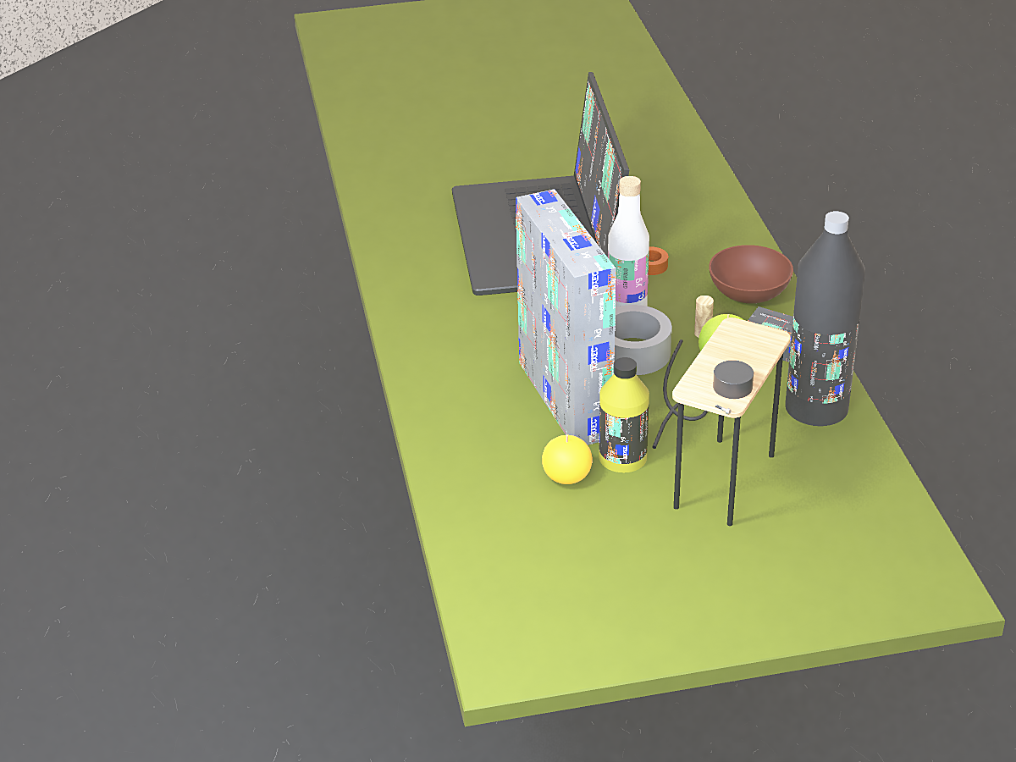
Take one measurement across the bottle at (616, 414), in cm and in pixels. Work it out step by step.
Physical span ≈ 6.3 cm
Edge pixels: (599, 414), (648, 414)
Span in pixels = 648 - 599 = 49 px
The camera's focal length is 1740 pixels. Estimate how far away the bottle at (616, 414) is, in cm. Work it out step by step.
Depth = focal length * physical span / span in pixels = 1740 * 6.3 / 49 = 223.7 cm
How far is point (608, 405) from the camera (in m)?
2.283
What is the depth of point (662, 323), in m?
2.530
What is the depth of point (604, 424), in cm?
230.8
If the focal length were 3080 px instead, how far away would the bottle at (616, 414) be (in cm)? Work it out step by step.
Depth = focal length * physical span / span in pixels = 3080 * 6.3 / 49 = 396.0 cm
